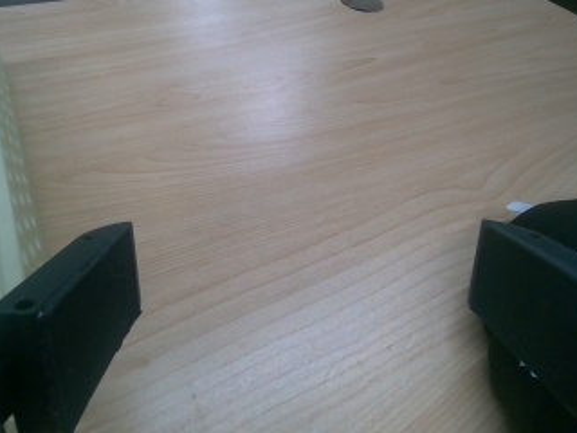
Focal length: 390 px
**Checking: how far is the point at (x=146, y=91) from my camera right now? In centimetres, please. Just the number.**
29

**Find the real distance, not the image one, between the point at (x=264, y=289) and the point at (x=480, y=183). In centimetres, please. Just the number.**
17

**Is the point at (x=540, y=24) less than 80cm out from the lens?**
yes

